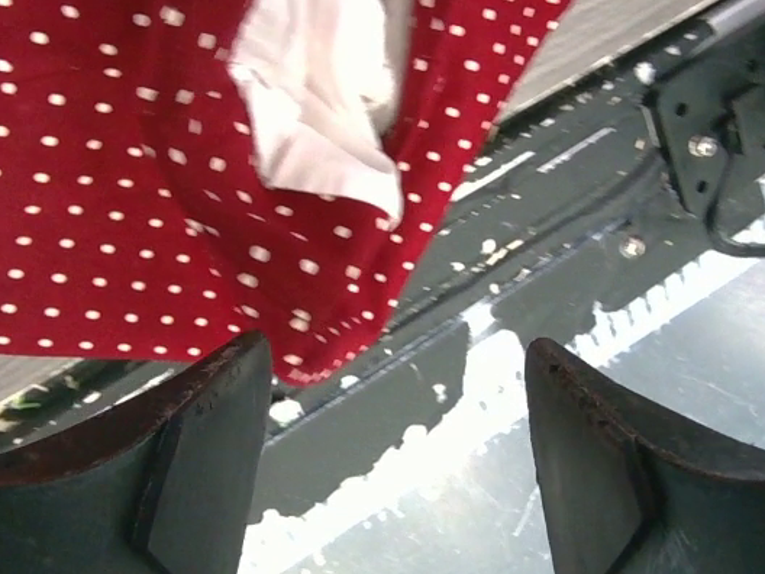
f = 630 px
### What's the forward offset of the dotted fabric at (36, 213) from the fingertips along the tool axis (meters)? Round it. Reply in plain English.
The along-axis distance from the fingertips to the dotted fabric at (36, 213) works out to 0.07 m.

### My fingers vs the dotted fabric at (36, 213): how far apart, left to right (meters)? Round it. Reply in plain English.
Lining my fingers up with the dotted fabric at (36, 213) takes a sideways move of 0.12 m to the left.

